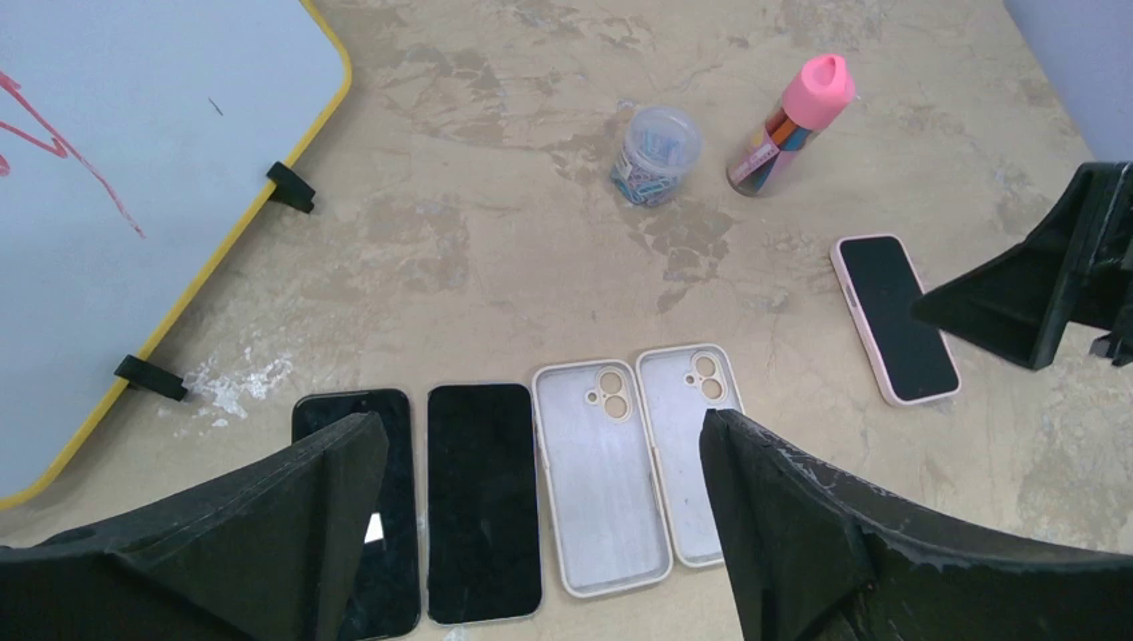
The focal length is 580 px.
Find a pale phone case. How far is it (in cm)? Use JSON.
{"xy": [607, 517], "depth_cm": 38.1}
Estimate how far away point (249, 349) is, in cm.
36.9
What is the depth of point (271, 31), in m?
0.369
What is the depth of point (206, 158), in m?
0.346
